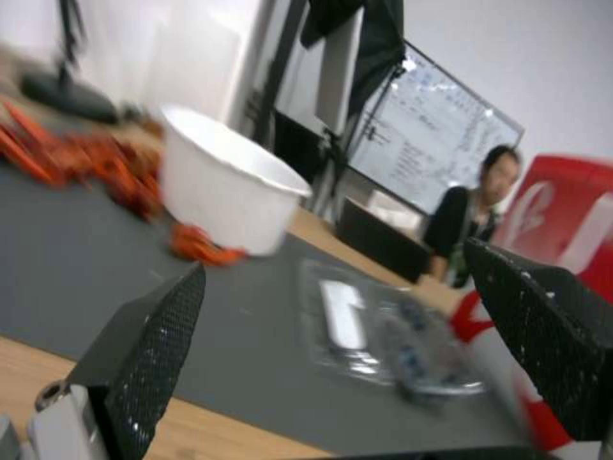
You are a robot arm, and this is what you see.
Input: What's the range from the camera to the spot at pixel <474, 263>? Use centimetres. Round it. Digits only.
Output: 12
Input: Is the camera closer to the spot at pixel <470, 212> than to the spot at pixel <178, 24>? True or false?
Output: false
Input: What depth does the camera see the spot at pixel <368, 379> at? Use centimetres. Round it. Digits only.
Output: 34
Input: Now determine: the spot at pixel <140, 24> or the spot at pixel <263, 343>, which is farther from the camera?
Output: spot at pixel <140, 24>
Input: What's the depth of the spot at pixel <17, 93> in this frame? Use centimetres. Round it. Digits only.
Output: 50
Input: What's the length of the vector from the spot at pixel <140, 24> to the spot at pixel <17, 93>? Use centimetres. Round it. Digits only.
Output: 27
